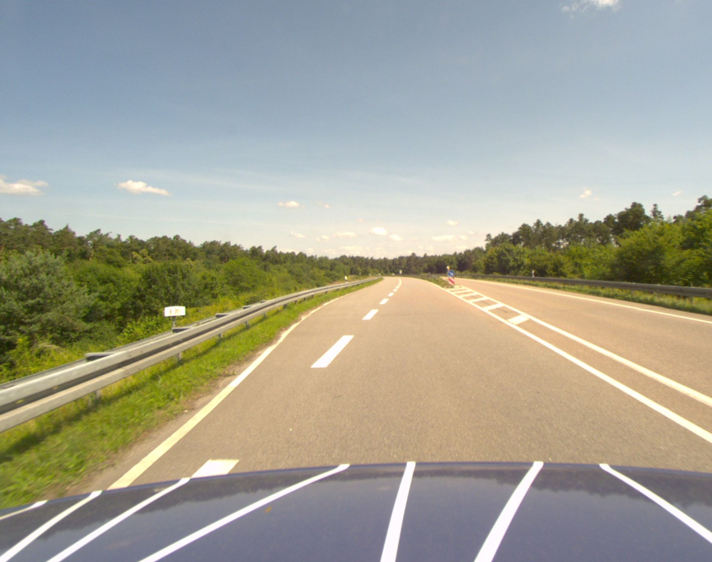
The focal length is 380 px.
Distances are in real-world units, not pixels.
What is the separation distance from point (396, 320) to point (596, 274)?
1950 centimetres

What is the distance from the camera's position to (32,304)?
1029 inches

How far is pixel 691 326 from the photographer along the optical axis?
28.6 feet

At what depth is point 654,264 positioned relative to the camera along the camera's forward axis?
19623 mm

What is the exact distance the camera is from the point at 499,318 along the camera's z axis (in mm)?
11938

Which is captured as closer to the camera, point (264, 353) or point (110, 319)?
point (264, 353)

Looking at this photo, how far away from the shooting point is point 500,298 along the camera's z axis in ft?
64.3

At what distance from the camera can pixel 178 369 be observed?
6.65 meters

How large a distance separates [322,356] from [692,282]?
24.1 m

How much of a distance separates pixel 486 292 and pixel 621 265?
8.63m

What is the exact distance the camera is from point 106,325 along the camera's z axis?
40467 millimetres

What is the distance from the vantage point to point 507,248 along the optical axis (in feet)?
173

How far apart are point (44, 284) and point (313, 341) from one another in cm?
2431

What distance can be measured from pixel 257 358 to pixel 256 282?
74462 mm

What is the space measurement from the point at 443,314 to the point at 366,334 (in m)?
4.58

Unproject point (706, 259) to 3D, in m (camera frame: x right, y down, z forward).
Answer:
(19.52, -1.18, 18.23)

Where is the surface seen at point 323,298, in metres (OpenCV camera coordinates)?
(-1.64, 0.99, 22.11)

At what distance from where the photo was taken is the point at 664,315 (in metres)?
10.5

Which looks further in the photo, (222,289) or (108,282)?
(222,289)

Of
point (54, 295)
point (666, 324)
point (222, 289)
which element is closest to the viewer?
point (666, 324)

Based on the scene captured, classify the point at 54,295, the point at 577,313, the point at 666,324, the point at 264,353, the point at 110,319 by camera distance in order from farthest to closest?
1. the point at 110,319
2. the point at 54,295
3. the point at 577,313
4. the point at 666,324
5. the point at 264,353

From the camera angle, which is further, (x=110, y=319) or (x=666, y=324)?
(x=110, y=319)

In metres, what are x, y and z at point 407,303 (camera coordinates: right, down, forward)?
(2.73, 1.12, 18.77)
